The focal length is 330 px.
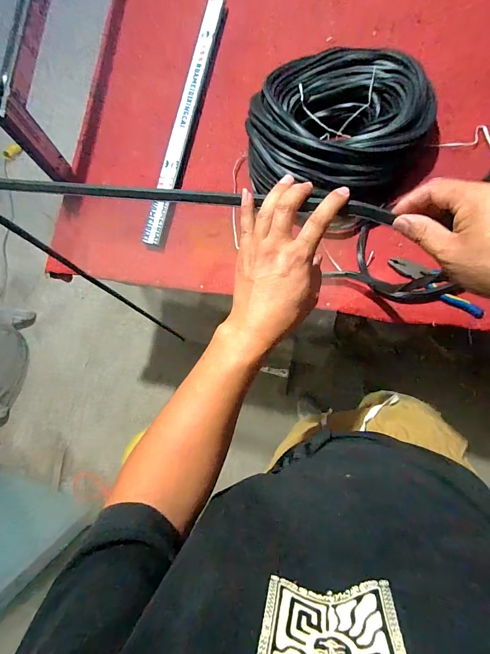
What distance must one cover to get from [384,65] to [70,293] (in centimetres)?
180.2

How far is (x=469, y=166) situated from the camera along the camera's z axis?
671mm

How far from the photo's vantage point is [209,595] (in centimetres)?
23.2

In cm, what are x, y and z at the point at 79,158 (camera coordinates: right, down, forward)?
(-47.0, -47.9, 93.2)

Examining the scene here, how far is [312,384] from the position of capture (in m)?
1.439

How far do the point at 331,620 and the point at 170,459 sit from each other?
188 mm

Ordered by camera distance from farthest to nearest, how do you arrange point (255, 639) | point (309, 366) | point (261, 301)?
point (309, 366), point (261, 301), point (255, 639)

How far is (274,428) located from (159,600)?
126.0cm

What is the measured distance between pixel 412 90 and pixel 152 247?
63.5cm

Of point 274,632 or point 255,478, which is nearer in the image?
point 274,632

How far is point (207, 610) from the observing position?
0.221 meters

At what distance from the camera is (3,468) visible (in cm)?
186.4

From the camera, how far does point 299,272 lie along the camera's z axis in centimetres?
35.4

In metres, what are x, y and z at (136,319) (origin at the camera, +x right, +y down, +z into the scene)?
(-0.580, -0.041, 1.750)

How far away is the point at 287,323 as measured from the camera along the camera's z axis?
0.363 metres

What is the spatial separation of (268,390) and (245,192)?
1.175 metres

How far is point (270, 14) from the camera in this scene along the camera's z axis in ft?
2.820

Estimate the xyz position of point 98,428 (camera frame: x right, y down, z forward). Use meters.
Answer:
(-0.796, 0.553, 1.783)

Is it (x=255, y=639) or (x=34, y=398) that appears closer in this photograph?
(x=255, y=639)

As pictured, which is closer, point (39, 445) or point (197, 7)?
point (197, 7)

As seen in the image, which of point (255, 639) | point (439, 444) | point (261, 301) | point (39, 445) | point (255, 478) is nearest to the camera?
point (255, 639)

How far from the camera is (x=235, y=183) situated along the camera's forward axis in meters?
0.798

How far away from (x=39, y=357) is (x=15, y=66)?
1.601 meters
